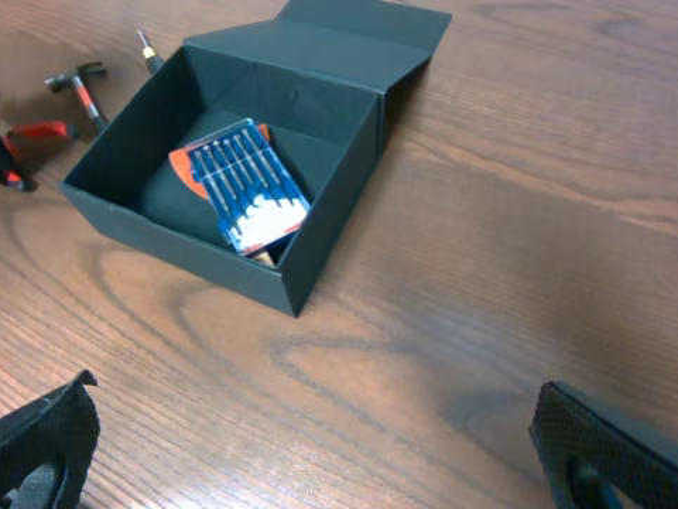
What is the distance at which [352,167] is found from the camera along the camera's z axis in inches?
14.49

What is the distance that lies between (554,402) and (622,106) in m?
0.479

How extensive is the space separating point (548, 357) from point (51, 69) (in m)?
0.609

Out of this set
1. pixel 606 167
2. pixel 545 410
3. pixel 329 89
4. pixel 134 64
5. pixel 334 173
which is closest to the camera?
pixel 545 410

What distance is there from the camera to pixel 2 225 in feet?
1.364

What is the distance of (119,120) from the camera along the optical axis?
1.219 ft

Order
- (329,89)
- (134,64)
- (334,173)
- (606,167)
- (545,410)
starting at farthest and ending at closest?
(134,64) → (606,167) → (329,89) → (334,173) → (545,410)

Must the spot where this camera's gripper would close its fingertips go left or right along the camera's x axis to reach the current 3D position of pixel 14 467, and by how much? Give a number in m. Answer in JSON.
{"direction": "left", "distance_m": 0.044}

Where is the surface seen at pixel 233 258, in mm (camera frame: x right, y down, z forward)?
(-71, 2, 304)

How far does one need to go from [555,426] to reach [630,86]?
0.510 meters

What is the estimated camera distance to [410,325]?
359 millimetres

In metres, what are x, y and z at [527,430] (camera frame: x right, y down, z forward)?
(0.128, 0.120, 0.320)

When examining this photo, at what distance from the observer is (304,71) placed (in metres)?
0.391

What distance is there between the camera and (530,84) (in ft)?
1.603

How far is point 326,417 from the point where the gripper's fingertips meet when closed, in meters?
0.246

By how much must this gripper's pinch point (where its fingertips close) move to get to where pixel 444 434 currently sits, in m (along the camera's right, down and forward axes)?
(0.078, 0.090, 0.225)

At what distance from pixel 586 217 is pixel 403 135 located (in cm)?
18.0

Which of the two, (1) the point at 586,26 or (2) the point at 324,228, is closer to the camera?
(2) the point at 324,228

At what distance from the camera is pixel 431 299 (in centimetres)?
37.0

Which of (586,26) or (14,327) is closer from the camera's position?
(14,327)

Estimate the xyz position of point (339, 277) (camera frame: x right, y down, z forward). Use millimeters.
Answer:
(0, 19, 381)

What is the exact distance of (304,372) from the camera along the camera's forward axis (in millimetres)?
343

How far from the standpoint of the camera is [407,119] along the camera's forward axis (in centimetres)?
46.8

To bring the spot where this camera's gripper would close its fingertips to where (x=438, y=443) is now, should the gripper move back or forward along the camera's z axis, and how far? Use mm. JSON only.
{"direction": "forward", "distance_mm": 223}

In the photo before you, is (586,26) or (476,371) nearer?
(476,371)

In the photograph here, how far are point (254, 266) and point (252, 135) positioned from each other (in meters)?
0.166

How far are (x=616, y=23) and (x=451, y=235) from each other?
14.01 inches
